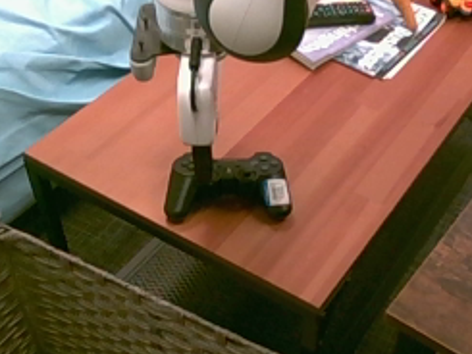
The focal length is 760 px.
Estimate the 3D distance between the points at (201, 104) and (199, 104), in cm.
0.2
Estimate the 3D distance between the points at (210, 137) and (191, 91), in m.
0.06
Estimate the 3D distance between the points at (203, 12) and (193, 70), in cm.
9.4
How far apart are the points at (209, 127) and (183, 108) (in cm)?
3.2
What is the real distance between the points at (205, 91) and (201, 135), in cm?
5.0
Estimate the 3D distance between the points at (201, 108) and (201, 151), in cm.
9.8
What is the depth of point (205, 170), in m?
0.87
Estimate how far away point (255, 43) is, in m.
0.64
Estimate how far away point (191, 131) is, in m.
0.77
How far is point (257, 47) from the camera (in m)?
0.64
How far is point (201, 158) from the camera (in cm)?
85.6
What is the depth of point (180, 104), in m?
0.75
